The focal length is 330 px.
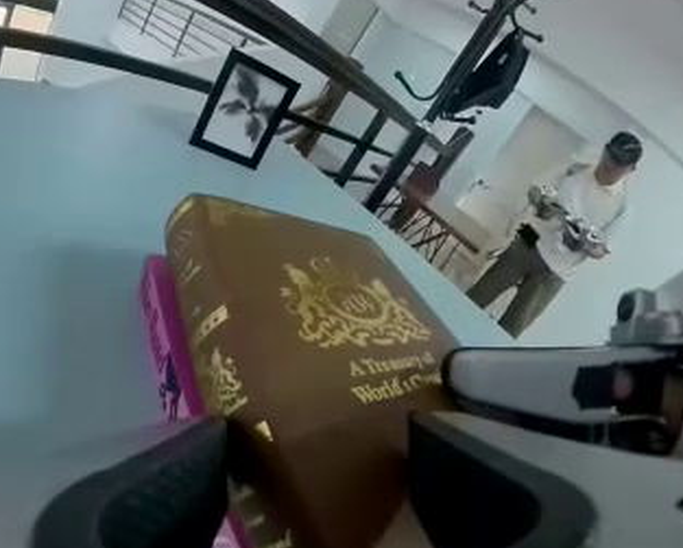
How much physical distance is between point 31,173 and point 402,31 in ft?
17.298

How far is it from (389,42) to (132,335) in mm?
5307

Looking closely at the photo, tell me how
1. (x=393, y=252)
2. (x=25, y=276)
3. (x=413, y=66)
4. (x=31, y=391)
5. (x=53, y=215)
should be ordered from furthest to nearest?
1. (x=413, y=66)
2. (x=393, y=252)
3. (x=53, y=215)
4. (x=25, y=276)
5. (x=31, y=391)

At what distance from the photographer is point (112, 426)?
0.137 metres

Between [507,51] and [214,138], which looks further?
[507,51]

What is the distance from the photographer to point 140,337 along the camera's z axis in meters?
0.185

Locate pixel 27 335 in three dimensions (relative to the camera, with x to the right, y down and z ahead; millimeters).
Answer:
(-172, 37, 136)

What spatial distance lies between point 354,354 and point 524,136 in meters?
4.887

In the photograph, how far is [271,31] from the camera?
0.653 m

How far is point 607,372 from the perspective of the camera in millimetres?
123

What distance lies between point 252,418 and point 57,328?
138 millimetres

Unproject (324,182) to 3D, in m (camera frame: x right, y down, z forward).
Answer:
(-0.036, -0.196, 0.682)

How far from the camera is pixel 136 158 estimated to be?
12.89 inches

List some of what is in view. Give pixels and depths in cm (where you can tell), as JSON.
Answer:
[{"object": "pink book", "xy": [158, 335], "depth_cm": 16.7}, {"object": "coat stand", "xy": [452, 90], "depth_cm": 78.7}, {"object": "brown book", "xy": [315, 348], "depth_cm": 13.3}, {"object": "person", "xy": [566, 217]}]

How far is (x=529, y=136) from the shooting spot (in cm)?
390.2

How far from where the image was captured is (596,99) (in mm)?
2226

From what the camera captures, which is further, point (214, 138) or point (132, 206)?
point (214, 138)

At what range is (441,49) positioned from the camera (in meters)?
3.923
